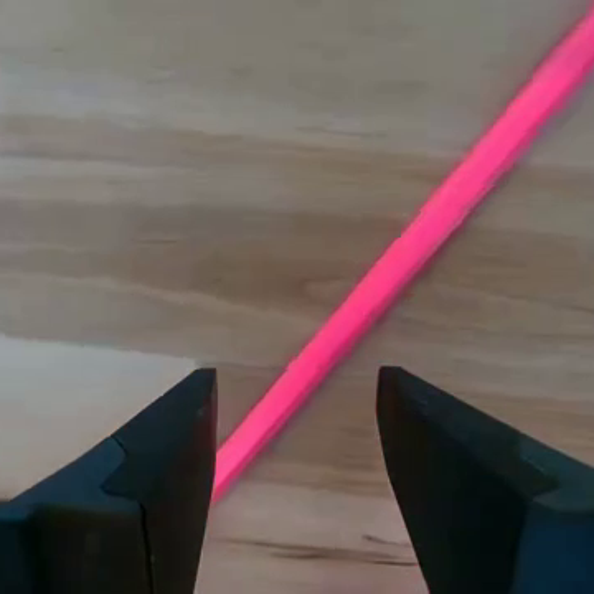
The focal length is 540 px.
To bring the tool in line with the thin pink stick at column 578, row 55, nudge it right.
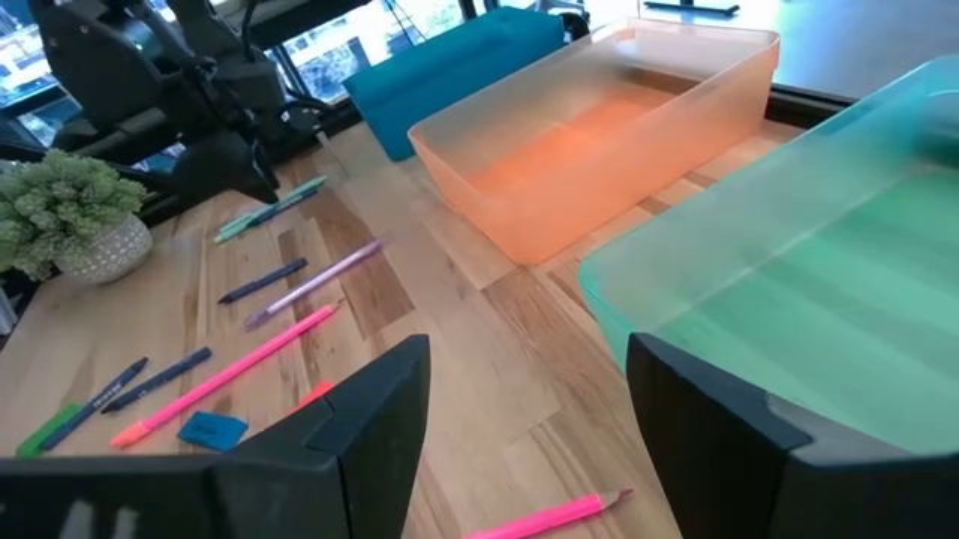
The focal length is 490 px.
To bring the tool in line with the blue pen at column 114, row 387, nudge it left.
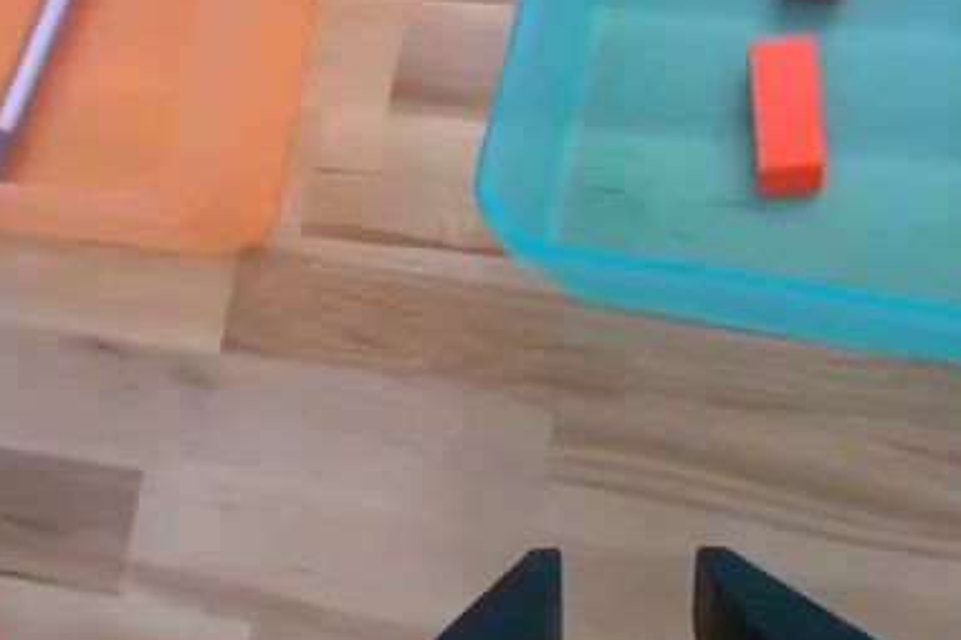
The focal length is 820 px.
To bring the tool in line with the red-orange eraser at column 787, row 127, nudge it right.
